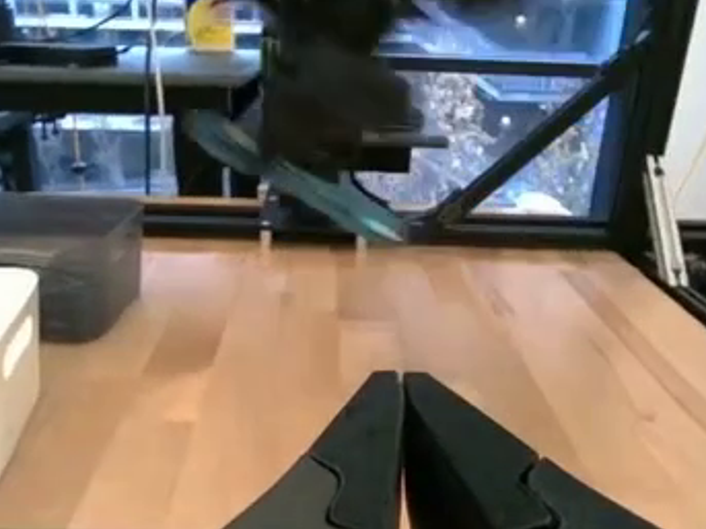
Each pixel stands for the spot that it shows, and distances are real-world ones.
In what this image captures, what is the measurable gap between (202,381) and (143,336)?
0.088m

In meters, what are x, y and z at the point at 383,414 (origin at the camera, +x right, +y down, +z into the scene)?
(0.004, 0.020, 0.087)

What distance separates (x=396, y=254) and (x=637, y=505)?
40.5 cm

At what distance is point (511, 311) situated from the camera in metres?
0.593

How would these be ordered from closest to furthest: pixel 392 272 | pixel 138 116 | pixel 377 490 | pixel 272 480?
1. pixel 377 490
2. pixel 272 480
3. pixel 392 272
4. pixel 138 116

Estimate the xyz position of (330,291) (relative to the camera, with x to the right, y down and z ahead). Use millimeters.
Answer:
(-21, 25, 618)

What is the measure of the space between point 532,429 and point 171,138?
75.8 centimetres

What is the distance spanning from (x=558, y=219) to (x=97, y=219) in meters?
0.509

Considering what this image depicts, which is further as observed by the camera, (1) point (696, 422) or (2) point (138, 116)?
(2) point (138, 116)

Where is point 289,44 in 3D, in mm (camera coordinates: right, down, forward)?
(-37, -128, 391)

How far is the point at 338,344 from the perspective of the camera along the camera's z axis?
515mm

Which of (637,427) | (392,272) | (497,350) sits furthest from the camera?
(392,272)

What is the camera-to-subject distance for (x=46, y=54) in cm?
105.0

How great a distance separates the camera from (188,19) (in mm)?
1289

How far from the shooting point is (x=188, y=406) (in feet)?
1.396

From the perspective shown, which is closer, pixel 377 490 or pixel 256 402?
pixel 377 490

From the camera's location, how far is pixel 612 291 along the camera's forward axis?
2.151 feet

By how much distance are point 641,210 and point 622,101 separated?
0.400 ft

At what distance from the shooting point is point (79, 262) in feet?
1.564

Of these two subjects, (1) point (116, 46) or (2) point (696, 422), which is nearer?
(2) point (696, 422)

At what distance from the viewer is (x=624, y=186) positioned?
75.0cm

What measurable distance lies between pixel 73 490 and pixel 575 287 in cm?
49.1

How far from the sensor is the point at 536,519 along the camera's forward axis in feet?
0.199
